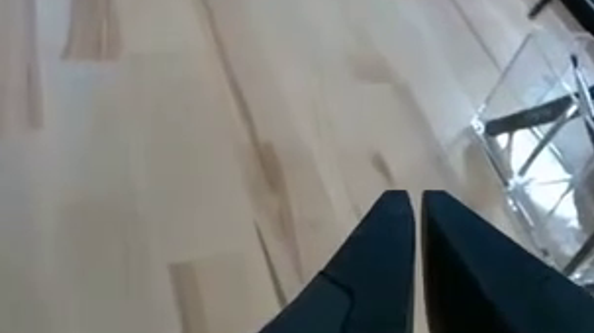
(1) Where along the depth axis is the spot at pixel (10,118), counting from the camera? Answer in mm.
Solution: 316 millimeters
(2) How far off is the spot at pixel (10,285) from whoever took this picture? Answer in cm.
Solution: 26.8 centimeters
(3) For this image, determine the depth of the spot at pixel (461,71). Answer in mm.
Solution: 452 millimeters
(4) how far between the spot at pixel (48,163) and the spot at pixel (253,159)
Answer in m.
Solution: 0.098 meters
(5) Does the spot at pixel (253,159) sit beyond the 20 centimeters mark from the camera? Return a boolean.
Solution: True
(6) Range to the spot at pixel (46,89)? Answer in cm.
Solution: 33.3 centimeters
